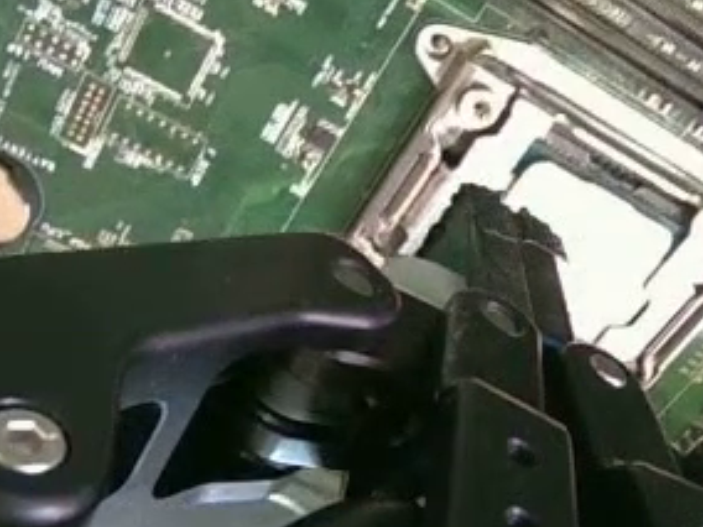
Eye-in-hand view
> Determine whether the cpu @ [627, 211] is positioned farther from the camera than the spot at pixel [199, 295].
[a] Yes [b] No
a
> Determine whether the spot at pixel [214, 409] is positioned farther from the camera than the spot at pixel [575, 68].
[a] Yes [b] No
b
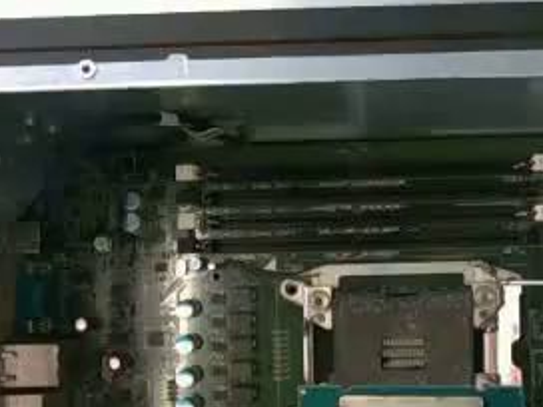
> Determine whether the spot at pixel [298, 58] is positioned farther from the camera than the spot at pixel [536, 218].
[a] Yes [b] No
b
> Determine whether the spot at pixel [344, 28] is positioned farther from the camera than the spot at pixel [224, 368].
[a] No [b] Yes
a
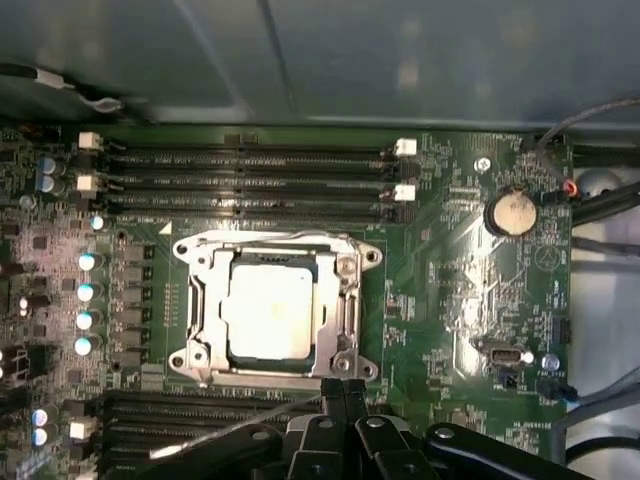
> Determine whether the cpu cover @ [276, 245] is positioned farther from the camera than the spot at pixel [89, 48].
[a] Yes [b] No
a
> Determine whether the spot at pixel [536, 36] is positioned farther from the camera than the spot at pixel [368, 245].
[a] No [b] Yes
a
